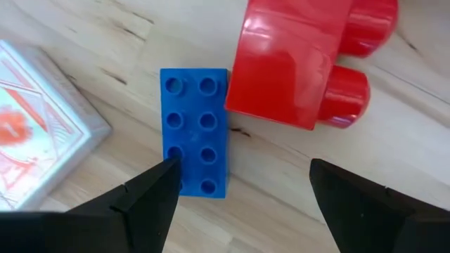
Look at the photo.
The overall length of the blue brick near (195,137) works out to 2.4 inches.
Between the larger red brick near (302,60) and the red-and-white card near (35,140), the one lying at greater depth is the red-and-white card.
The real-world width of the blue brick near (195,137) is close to 1.2 inches.
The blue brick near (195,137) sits 4.2 inches from the camera.
